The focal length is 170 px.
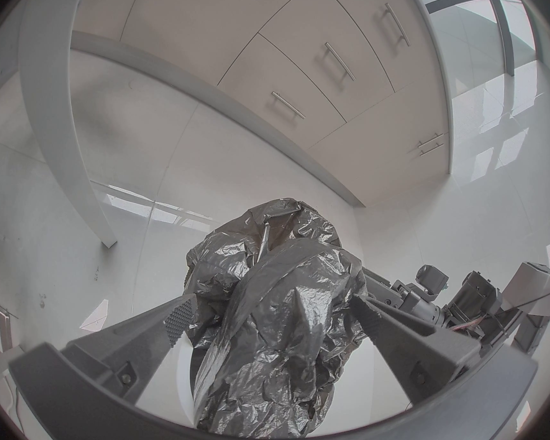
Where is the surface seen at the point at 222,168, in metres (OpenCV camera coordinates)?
(-0.168, -0.164, 0.501)

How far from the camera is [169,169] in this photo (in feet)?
1.235

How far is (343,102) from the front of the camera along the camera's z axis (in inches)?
19.30

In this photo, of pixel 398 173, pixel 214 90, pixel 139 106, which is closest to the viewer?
pixel 139 106

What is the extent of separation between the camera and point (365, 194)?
40.87 inches

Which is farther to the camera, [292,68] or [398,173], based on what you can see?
[398,173]

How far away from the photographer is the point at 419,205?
0.899 metres

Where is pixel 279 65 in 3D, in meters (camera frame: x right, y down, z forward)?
(0.016, -0.467, 0.383)

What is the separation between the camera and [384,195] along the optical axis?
41.32 inches

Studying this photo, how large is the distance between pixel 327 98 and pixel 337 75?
0.287ft

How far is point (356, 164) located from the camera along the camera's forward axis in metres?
0.783

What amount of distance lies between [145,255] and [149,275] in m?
0.044

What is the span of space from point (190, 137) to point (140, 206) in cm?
27.6

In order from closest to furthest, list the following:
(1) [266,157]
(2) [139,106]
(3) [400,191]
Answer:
(2) [139,106], (1) [266,157], (3) [400,191]

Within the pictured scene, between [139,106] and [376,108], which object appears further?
[376,108]

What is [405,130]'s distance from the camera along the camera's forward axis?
1.826 feet

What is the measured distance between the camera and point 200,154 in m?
0.457

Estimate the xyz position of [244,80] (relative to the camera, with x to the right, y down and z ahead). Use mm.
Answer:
(-95, -447, 425)

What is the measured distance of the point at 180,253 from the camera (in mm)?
337

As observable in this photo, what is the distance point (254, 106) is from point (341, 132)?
0.365 m

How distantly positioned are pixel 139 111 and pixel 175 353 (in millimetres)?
634

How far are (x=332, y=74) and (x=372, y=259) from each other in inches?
44.49

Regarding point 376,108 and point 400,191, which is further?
point 400,191
